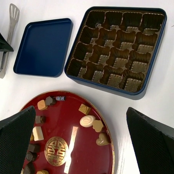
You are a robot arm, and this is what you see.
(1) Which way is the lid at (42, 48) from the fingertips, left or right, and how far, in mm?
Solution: left: 129 mm
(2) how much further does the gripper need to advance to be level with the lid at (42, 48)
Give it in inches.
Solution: around 13 in
